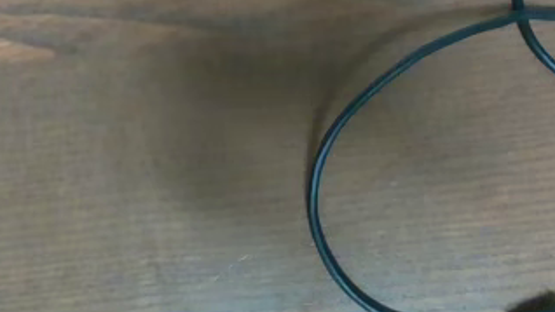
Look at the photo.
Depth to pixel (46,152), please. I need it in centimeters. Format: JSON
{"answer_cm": 26.9}
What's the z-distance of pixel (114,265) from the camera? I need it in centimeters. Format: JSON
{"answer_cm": 25.9}
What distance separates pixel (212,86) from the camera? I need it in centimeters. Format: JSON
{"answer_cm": 26.9}
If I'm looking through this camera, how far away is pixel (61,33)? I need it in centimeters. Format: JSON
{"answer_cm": 27.8}
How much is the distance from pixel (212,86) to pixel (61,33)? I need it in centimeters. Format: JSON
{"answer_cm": 7.6}
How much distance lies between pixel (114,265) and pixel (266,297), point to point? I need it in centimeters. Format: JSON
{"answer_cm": 7.0}
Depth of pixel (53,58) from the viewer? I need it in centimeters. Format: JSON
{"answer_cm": 27.6}
